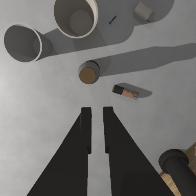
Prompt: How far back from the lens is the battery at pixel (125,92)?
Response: It's 34.9cm away.

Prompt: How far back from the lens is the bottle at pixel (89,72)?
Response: It's 24.5cm away.

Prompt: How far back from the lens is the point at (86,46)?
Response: It's 33.5cm away.

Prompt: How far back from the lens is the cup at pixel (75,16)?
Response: It's 31.2cm away.

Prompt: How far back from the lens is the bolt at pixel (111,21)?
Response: It's 31.4cm away.

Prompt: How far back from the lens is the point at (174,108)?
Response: It's 38.4cm away.

